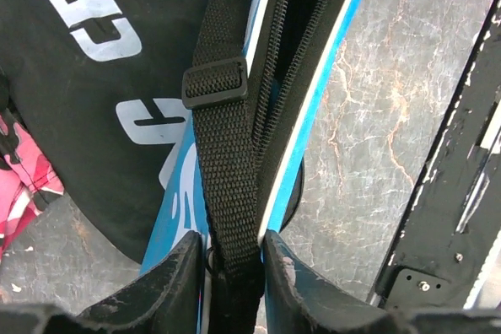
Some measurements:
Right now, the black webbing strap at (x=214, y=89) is six centimetres from the gripper tips.
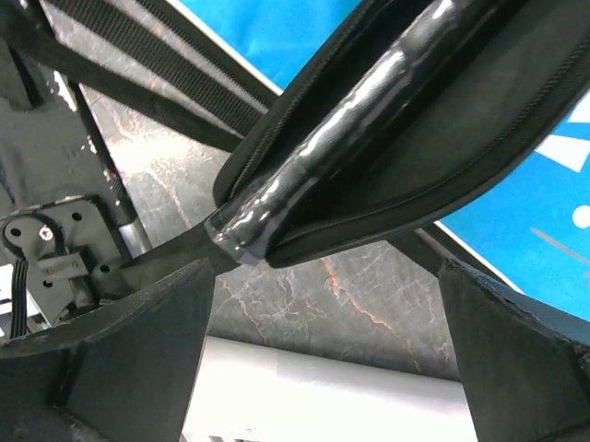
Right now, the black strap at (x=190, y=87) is fifteen centimetres from the gripper tips.
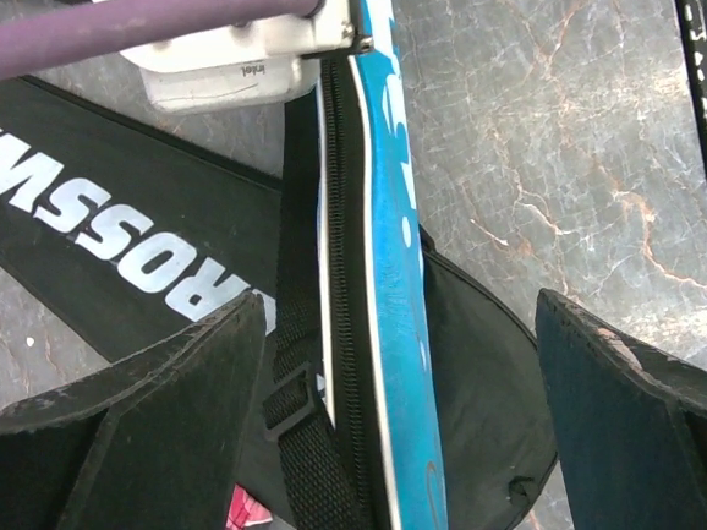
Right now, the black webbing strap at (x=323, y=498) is six centimetres from the gripper tips.
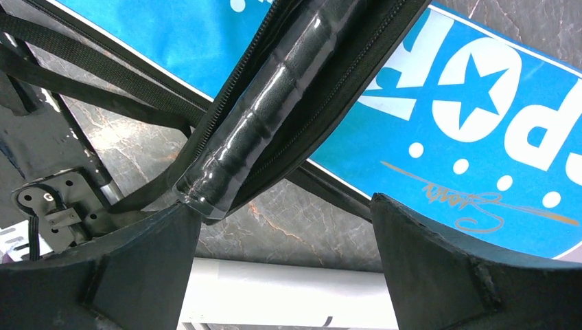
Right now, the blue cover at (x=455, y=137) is twenty-five centimetres from the gripper tips.
